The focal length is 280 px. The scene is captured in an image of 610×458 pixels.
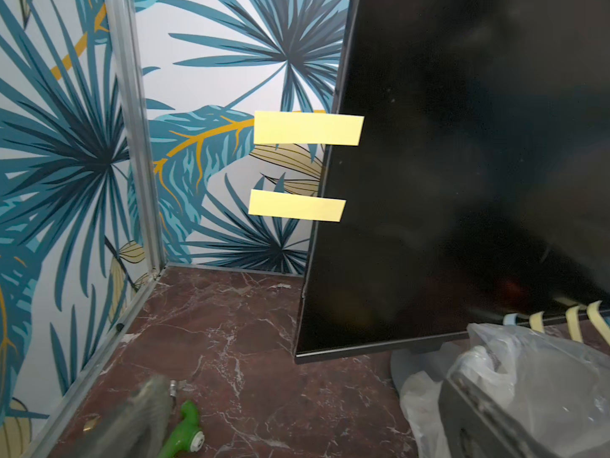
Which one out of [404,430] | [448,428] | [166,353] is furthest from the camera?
[166,353]

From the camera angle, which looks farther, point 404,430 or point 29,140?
point 404,430

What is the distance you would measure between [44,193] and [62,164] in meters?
0.050

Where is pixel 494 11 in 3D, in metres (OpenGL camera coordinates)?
(0.120, 0.129, -0.178)

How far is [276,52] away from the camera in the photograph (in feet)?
1.784

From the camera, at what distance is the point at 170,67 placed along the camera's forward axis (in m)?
0.550

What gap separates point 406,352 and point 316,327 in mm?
339

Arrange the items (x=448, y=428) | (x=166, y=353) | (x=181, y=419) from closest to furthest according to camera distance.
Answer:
(x=448, y=428)
(x=181, y=419)
(x=166, y=353)

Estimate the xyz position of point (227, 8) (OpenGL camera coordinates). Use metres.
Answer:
(-0.141, 0.377, -0.511)

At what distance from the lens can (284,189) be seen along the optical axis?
669 millimetres

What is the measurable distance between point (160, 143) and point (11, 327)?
0.390 meters

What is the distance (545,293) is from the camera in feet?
1.263

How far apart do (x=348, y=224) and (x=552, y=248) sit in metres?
0.272

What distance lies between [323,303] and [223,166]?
0.456m

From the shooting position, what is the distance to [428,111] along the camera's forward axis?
203 mm

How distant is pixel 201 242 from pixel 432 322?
571mm

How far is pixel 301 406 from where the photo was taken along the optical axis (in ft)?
1.511

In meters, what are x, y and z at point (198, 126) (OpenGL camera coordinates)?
(-0.228, 0.206, -0.601)

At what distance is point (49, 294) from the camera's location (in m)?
0.420

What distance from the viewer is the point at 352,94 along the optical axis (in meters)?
0.184

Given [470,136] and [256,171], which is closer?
[470,136]

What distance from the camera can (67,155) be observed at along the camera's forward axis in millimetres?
427

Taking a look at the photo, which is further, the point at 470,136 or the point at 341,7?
the point at 341,7
